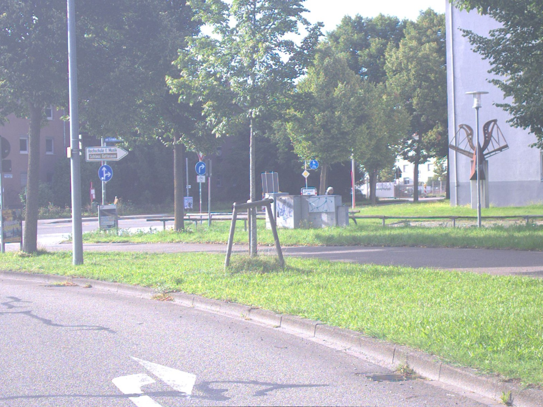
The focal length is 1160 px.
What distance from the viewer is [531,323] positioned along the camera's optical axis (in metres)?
11.1

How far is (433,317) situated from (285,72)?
7.86 meters

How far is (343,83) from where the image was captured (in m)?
76.9

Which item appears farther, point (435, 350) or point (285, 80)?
point (285, 80)

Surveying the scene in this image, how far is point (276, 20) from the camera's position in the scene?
18.6 m

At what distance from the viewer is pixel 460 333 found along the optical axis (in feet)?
33.9

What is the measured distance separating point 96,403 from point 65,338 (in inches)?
153

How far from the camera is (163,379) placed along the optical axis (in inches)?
376

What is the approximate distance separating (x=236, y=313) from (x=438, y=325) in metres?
4.01

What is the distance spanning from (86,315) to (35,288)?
4.94m

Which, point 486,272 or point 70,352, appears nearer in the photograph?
point 70,352

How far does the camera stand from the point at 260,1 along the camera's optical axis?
18884 millimetres

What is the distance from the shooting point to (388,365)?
1030cm

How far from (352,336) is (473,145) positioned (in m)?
50.2

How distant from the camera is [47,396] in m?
8.63

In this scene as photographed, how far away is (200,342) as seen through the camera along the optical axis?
1182 centimetres

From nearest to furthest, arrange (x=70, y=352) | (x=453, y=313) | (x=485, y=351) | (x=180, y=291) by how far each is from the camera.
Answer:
(x=485, y=351) < (x=70, y=352) < (x=453, y=313) < (x=180, y=291)

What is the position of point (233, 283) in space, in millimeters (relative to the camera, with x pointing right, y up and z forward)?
(-554, -1162, 17013)

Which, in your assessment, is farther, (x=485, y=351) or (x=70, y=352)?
(x=70, y=352)

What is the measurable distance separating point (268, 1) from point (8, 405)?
11.8m

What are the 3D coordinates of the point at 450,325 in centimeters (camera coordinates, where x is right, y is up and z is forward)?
(169, -115, 1101)

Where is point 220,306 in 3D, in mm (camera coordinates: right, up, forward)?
(-674, -1343, 15256)

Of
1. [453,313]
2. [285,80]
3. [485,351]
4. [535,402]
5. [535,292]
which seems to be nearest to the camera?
[535,402]
